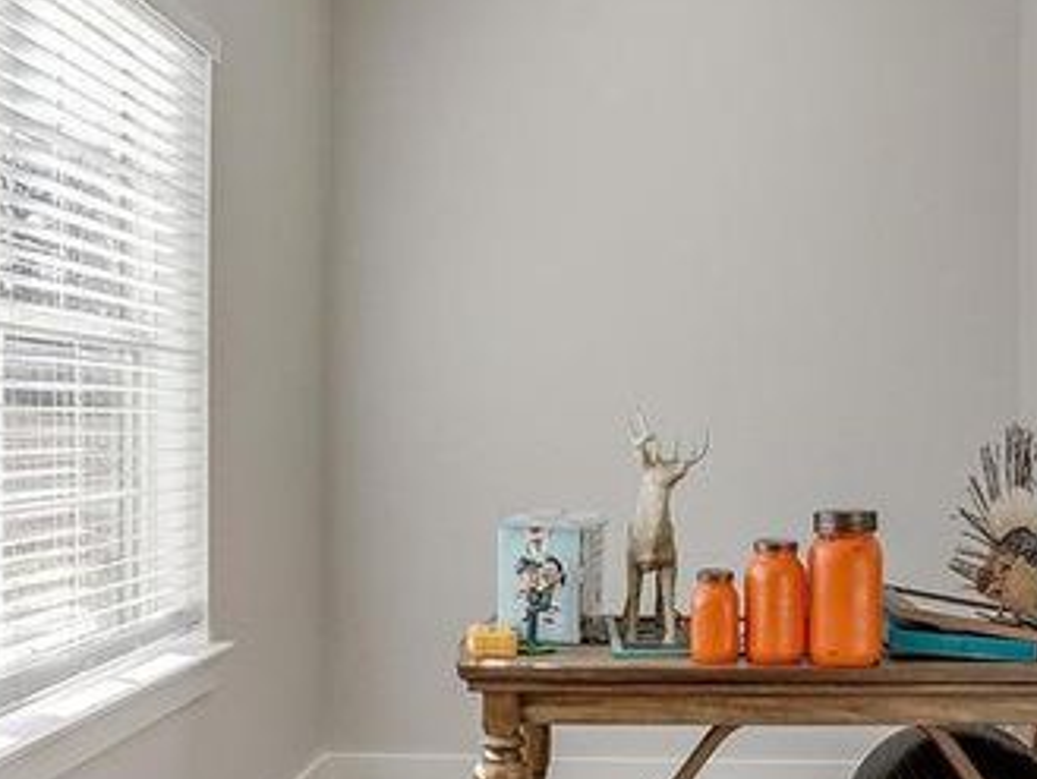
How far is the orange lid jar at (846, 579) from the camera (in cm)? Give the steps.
Endpoints: (845, 509), (847, 668)
Physical span ~ 28.1 cm
Apparent span = sqrt((847 - 845)**2 + (668 - 509)**2) = 159 px
Focal length ~ 1550 px
Distance = focal length * physical span / apparent span = 1550 * 28.1 / 159 = 273.9 cm
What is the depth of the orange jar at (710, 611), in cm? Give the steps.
Endpoints: (714, 567), (713, 666)
Physical span ~ 17.7 cm
Apparent span = sqrt((714 - 713)**2 + (666 - 567)**2) = 99 px
Distance = focal length * physical span / apparent span = 1550 * 17.7 / 99 = 277.1 cm
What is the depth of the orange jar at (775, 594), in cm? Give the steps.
Endpoints: (775, 538), (775, 666)
Physical span ~ 22.9 cm
Apparent span = 666 - 538 = 128 px
Distance = focal length * physical span / apparent span = 1550 * 22.9 / 128 = 277.3 cm
